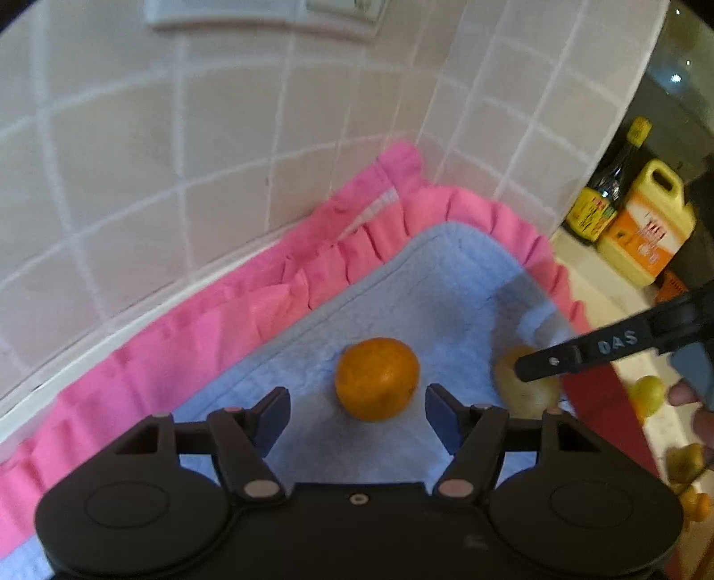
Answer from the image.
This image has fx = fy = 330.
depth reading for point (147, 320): 0.208m
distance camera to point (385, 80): 0.245m
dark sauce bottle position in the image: (612, 188)
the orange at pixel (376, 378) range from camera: 0.202m
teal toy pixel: No teal toy in this image
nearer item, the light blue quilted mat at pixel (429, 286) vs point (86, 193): Point (86, 193)
